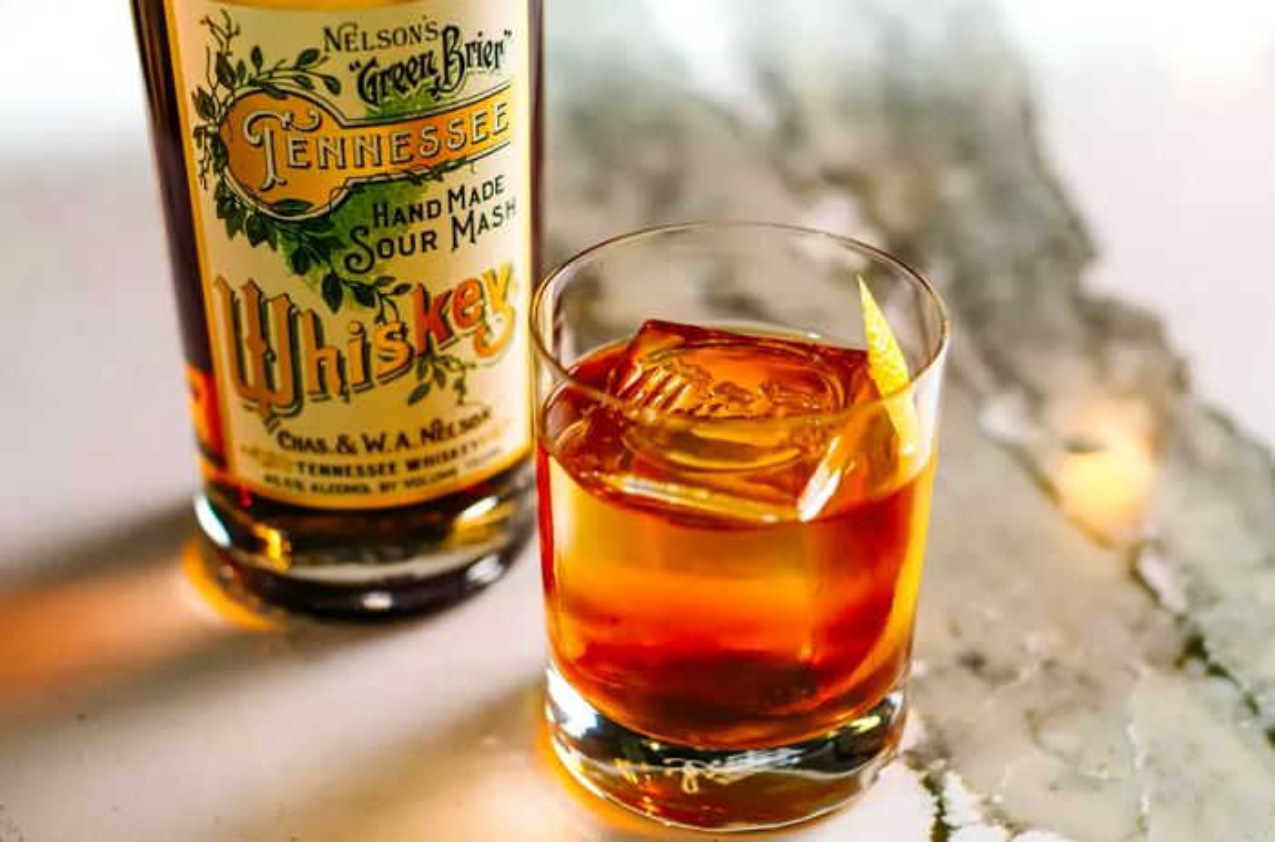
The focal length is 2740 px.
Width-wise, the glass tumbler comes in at eight centimetres.
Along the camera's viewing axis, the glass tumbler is fifty-four centimetres out.
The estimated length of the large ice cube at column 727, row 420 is five centimetres.
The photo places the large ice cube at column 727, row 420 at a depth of fifty-three centimetres.
